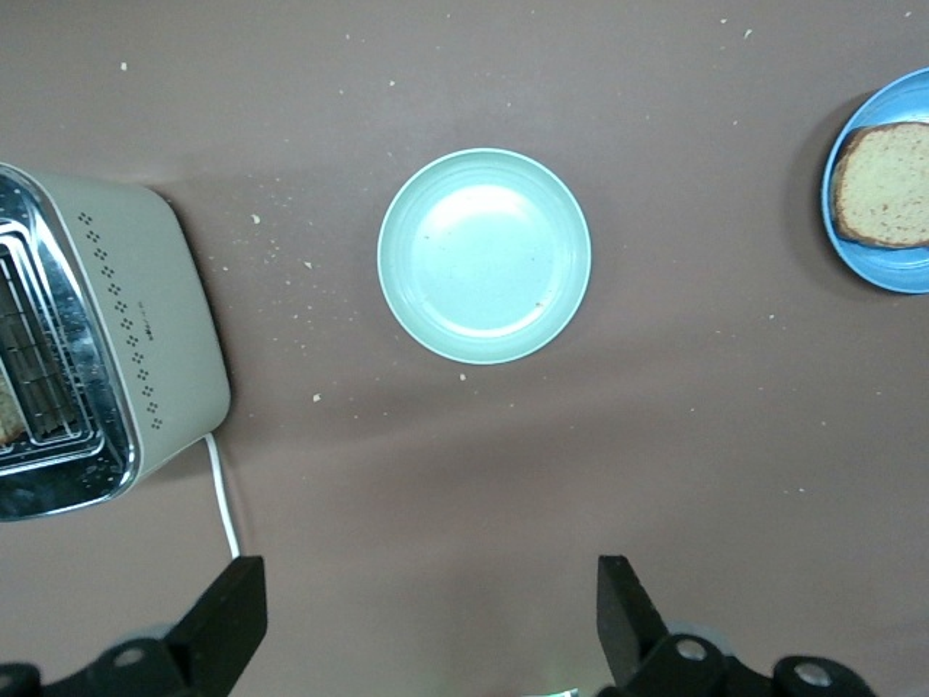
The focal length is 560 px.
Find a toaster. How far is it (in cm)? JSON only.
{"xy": [113, 381], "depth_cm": 39.3}
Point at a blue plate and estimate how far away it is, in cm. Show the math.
Location: (485, 240)
Opposite edges: (409, 181), (560, 332)
Apparent size = √((560 - 409)² + (332 - 181)²) = 214 px
True size ≈ 19.9 cm
Depth = focal length · true size / apparent size = 560 · 19.9 / 214 = 52.1 cm
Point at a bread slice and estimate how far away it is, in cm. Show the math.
Location: (881, 170)
Opposite edges: (880, 127), (880, 246)
Apparent size = 246 - 127 = 119 px
True size ≈ 10.5 cm
Depth = focal length · true size / apparent size = 560 · 10.5 / 119 = 49.4 cm
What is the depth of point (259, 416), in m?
0.582
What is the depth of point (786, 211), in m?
0.534
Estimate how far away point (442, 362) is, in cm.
56.9
